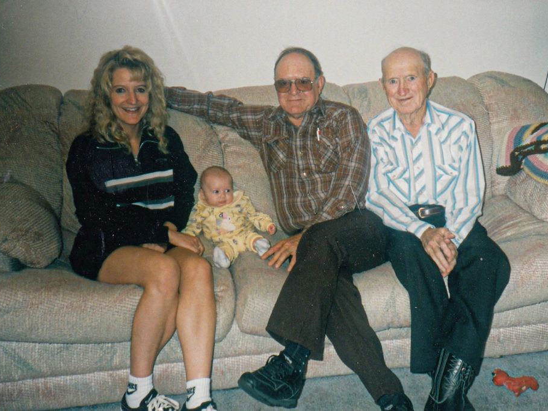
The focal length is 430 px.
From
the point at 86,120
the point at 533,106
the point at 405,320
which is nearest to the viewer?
the point at 405,320

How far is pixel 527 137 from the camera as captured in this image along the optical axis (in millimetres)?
1940

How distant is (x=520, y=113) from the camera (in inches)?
84.7

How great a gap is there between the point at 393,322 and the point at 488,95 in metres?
1.39

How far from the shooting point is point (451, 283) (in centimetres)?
152

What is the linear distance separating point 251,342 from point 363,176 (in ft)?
2.75

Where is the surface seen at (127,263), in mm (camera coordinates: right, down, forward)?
(-528, 210, 1553)

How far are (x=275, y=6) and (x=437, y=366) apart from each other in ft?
6.39

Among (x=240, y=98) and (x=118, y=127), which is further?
(x=240, y=98)

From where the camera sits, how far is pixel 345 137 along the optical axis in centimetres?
193

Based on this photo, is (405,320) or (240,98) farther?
(240,98)

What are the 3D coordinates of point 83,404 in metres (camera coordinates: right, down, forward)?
(-0.69, 0.72, 1.57)

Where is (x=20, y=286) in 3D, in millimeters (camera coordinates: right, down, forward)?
(-855, 274, 1462)

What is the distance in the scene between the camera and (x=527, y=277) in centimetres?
153

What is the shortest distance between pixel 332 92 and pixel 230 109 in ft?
1.80

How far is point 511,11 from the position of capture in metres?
2.50

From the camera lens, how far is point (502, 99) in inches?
86.4

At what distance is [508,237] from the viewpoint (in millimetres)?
1788

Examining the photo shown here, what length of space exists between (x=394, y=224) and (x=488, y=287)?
1.34 feet

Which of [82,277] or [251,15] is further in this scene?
[251,15]

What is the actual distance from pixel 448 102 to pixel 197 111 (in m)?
1.28

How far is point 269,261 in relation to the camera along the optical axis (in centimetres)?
171

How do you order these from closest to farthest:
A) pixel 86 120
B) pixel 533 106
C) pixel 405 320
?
pixel 405 320 < pixel 86 120 < pixel 533 106
